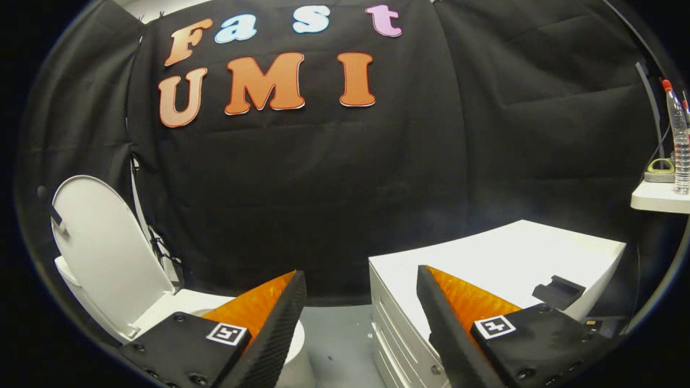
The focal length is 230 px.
Could you estimate how far point (503, 63) is from the camera?
A) 153.7 centimetres
B) 82.2 centimetres
-> B)
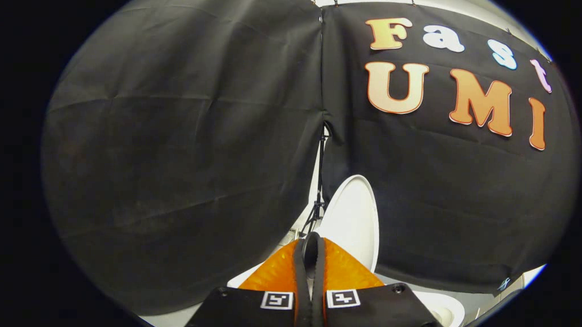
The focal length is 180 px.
Could you estimate how far point (271, 47) is from the camera?
A) 66.9 centimetres
B) 37.5 centimetres
-> A)
